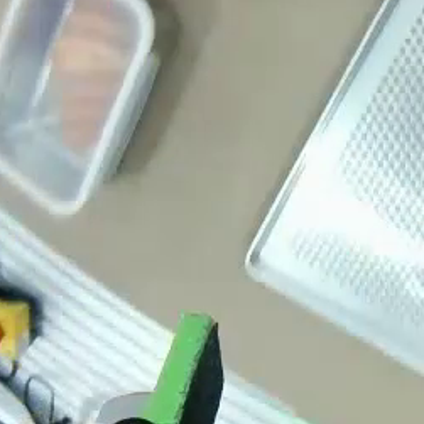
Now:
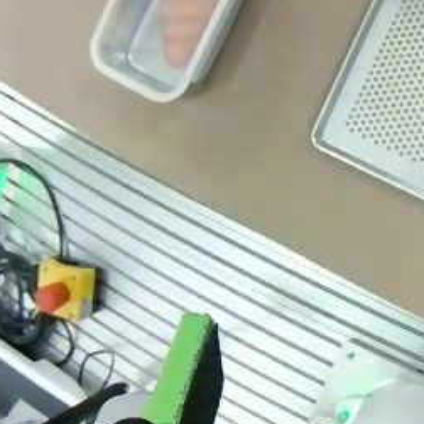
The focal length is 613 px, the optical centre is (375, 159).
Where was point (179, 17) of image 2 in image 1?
[76, 97]
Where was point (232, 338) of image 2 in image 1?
hidden
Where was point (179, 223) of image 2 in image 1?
hidden
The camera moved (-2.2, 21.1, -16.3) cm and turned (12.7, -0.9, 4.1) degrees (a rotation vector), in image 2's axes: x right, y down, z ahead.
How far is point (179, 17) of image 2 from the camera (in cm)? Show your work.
Match in image 1: (76, 97)
Lens distortion: too large to triangulate
Depth ≈ 61.2 cm
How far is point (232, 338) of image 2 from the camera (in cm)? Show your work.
Match in image 1: hidden, so can't triangulate
Depth ≈ 79.0 cm
